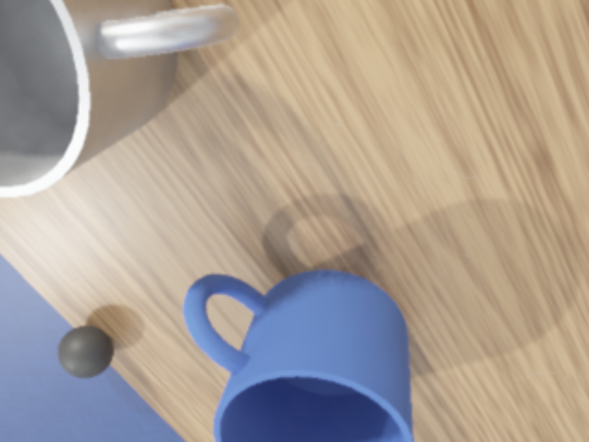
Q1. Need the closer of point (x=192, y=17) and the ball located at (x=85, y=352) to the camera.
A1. point (x=192, y=17)

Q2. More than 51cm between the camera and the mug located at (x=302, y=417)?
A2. no

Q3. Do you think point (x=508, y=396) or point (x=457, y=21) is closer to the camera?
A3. point (x=457, y=21)

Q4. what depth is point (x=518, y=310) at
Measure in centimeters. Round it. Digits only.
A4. 24

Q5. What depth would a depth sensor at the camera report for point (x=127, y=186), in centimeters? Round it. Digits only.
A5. 25

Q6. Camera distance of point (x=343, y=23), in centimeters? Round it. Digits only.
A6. 20

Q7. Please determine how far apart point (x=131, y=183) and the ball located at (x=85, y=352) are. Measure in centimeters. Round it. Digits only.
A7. 10

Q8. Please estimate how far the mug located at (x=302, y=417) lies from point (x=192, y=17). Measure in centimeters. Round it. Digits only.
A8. 20

